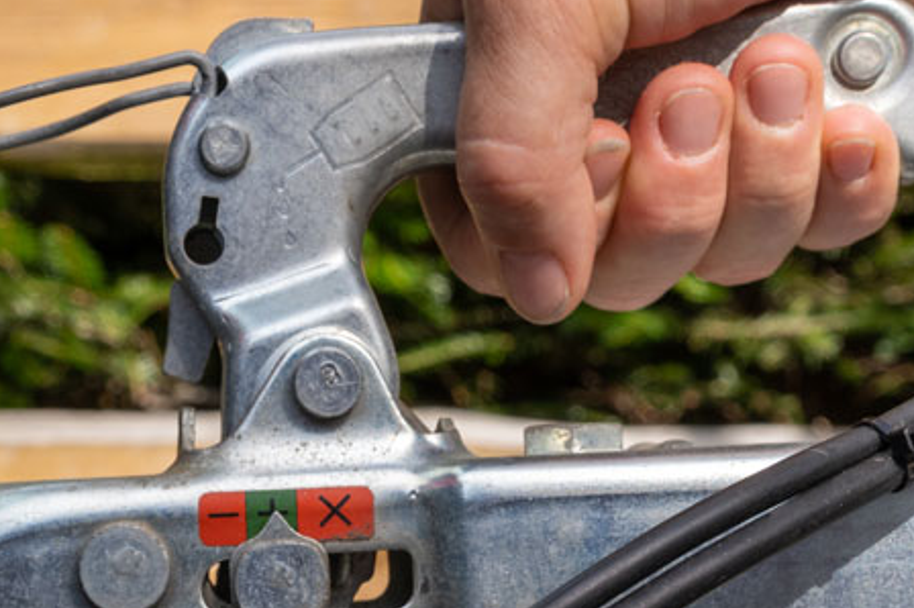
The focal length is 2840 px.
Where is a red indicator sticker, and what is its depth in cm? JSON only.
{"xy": [292, 509], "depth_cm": 50.0}
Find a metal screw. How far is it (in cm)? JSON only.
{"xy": [280, 580], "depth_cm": 49.4}
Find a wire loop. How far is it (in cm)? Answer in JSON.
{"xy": [58, 86], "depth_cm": 52.5}
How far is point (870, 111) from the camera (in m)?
0.536
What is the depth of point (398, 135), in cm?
52.8
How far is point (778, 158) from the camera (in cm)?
53.4
